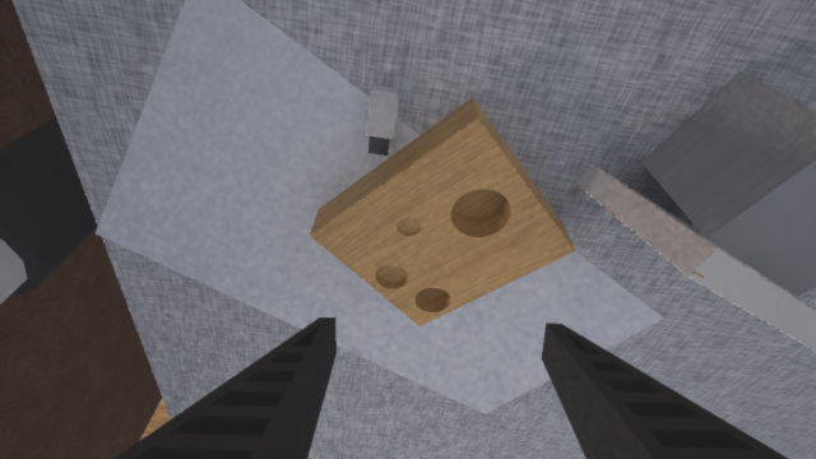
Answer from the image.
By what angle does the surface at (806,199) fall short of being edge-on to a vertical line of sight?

90 deg

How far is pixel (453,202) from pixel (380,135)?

6 cm

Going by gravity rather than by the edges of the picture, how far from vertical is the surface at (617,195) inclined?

0 deg

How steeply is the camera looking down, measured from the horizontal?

52 deg

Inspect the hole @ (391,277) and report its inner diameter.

2 cm

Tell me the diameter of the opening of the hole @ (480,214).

4 cm

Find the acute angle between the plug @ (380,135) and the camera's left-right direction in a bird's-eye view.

82 deg

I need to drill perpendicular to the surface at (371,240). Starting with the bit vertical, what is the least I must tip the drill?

0 deg

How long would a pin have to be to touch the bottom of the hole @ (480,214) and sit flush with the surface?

2 cm

